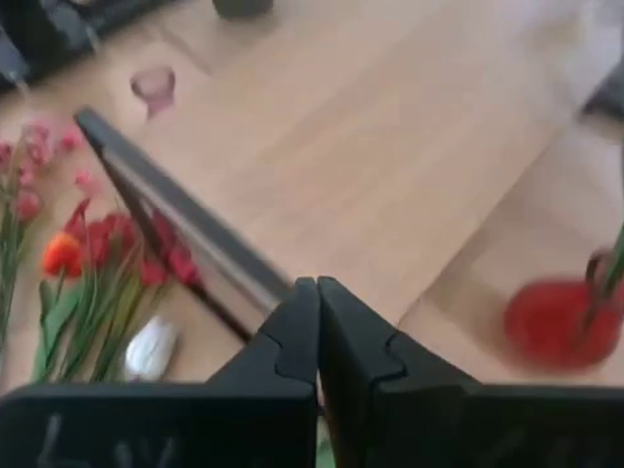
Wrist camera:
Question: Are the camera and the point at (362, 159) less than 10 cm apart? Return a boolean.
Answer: False

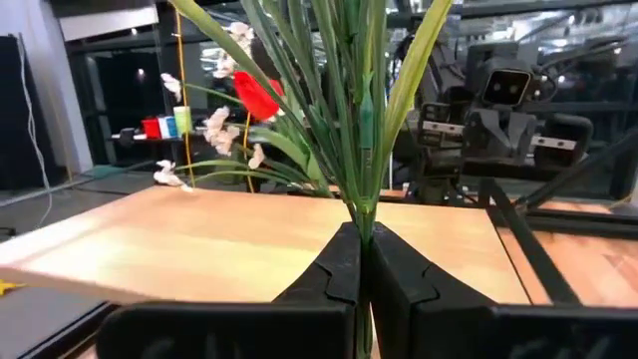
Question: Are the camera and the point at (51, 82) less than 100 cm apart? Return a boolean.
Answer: False

